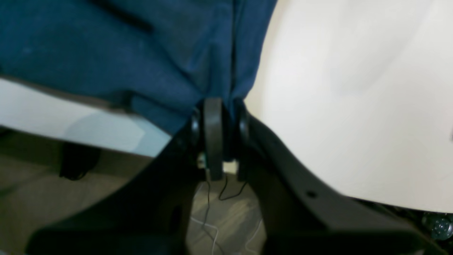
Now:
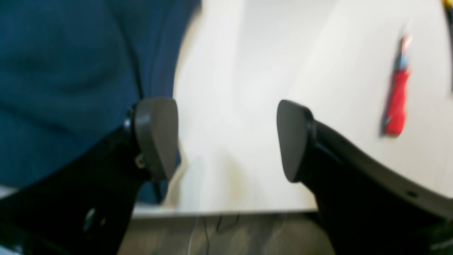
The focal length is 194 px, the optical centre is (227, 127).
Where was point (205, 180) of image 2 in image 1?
hidden
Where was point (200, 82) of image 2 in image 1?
[298, 22]
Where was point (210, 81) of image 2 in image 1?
[310, 25]
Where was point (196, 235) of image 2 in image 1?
[199, 197]
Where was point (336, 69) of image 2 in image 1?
[447, 47]
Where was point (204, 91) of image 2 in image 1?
[299, 36]
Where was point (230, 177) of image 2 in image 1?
[297, 149]
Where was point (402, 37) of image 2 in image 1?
out of view
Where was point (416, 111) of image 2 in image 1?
out of view
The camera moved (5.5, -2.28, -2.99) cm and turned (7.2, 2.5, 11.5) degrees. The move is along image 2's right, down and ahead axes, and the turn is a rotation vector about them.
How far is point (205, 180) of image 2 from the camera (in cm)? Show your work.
In image 1: hidden, so can't triangulate
Depth: about 19.1 cm
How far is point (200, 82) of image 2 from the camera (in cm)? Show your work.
In image 1: (298, 22)
Lens distortion: small
Corrected for the turn = (298, 22) rotated by (-7.2, -2.5, -11.5) degrees = (266, 42)
Parallax in x = 266 - 200 = 66 px
Pixels from centre = 266 - 227 = 39 px
Depth = (focal length * move right - pixels from centre * move ahead) / parallax = (194 * 5.5 - 39 * (-2.99)) / 66 = (1067 - (-116.61)) / 66 = 1183.61 / 66 = 17.9 cm
